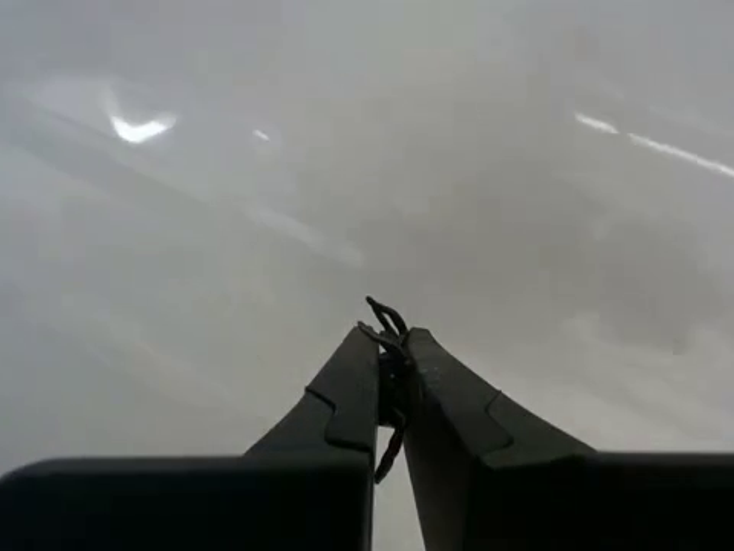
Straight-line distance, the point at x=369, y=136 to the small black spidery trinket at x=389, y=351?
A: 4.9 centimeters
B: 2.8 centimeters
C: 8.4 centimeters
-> C: 8.4 centimeters
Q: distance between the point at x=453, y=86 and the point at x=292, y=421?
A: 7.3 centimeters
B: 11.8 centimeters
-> B: 11.8 centimeters
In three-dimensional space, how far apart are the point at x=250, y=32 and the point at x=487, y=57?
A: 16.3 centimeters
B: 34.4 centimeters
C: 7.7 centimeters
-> C: 7.7 centimeters
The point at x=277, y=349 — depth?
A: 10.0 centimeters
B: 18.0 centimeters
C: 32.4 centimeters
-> B: 18.0 centimeters
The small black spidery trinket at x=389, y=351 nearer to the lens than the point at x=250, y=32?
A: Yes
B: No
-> A: Yes
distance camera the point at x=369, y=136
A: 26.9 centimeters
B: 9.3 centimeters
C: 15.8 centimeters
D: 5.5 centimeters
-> C: 15.8 centimeters
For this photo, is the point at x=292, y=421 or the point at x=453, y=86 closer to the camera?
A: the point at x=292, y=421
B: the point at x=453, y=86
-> A: the point at x=292, y=421
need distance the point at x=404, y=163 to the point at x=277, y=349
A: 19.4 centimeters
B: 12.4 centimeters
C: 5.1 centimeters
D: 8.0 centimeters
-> D: 8.0 centimeters
